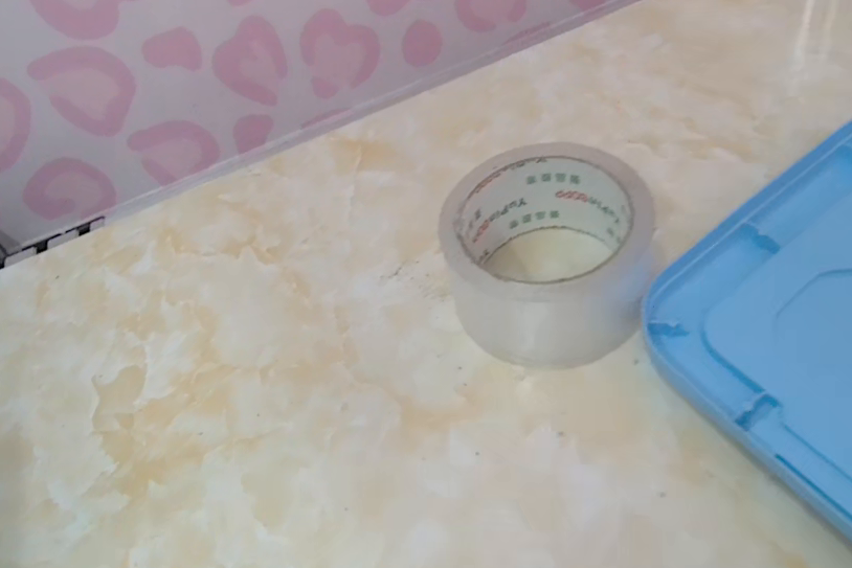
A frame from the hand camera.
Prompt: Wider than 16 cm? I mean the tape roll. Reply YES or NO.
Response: NO.

